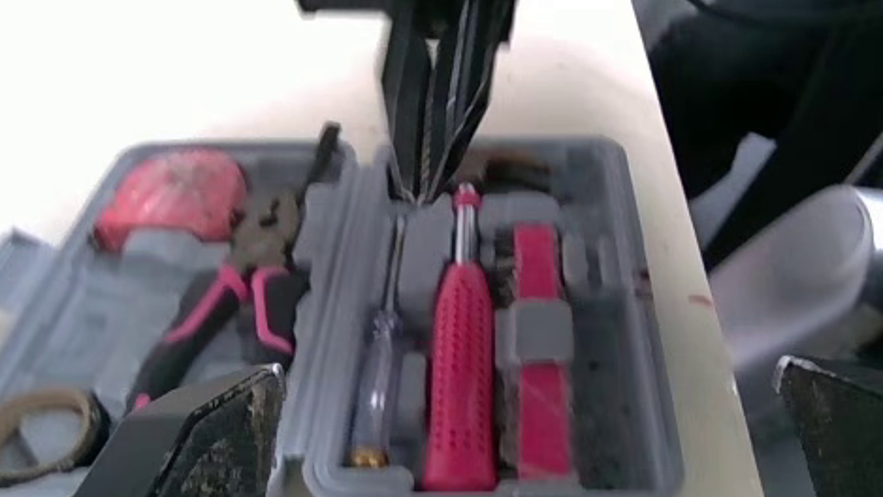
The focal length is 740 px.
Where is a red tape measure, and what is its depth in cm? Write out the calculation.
Position in the image: (168, 196)
Endpoints: (105, 205), (246, 192)
Size in the image = √((246 - 105)² + (205 - 192)²) = 142 px
Physical size ≈ 6.3 cm
Distance from the camera = focal length × physical size / size in the image = 740 × 6.3 / 142 = 32.8 cm
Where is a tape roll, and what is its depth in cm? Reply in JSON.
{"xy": [27, 432], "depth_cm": 25.1}
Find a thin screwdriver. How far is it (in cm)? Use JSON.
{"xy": [375, 369], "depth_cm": 26.8}
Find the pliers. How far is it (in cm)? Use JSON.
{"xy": [230, 302], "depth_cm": 28.4}
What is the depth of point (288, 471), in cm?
24.7
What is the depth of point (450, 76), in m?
0.225
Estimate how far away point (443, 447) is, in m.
0.232
